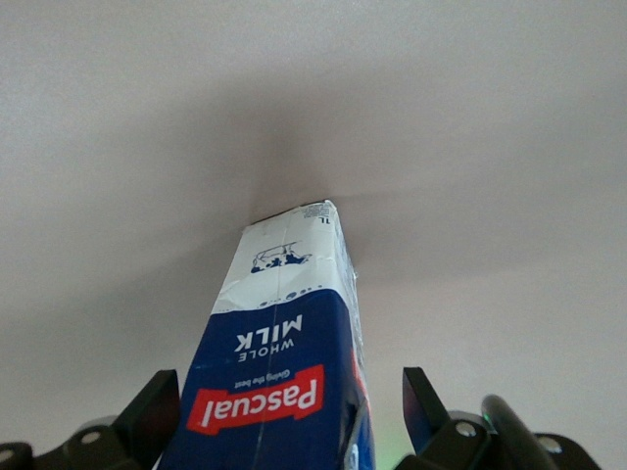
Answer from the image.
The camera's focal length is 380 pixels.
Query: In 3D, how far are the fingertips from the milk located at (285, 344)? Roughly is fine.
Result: 2 centimetres
